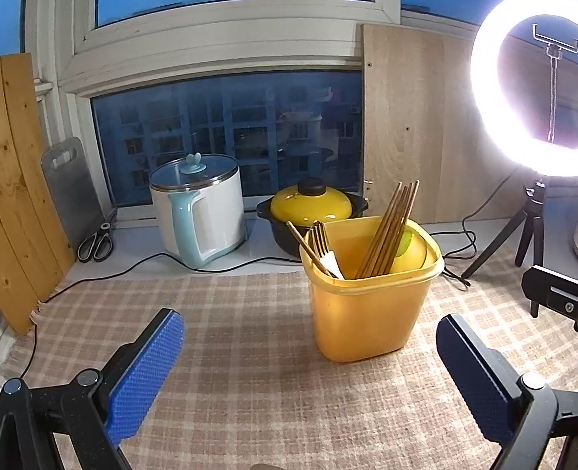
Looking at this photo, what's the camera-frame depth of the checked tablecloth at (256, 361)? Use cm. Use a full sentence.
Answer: In this image, the depth of the checked tablecloth at (256, 361) is roughly 36 centimeters.
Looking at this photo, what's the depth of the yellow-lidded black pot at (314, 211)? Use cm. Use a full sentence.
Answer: The picture puts the yellow-lidded black pot at (314, 211) at a depth of 50 centimeters.
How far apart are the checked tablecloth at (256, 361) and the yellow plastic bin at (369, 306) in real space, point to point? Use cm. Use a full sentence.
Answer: The 3D distance between the checked tablecloth at (256, 361) and the yellow plastic bin at (369, 306) comes to 16 centimeters.
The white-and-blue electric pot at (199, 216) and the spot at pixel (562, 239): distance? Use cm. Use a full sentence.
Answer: The actual distance between the white-and-blue electric pot at (199, 216) and the spot at pixel (562, 239) is close to 81 centimeters.
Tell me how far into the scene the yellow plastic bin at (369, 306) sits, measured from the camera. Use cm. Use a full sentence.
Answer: The estimated depth of the yellow plastic bin at (369, 306) from the camera is 29 centimeters.
